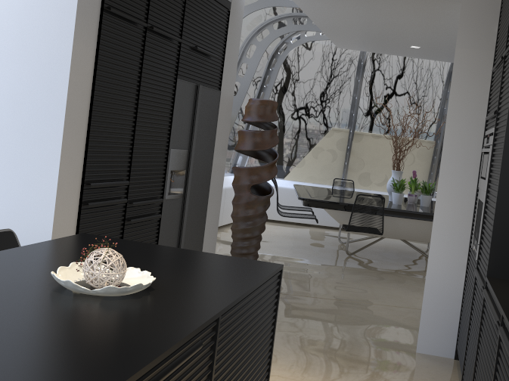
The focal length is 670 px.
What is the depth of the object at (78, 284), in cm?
226.8
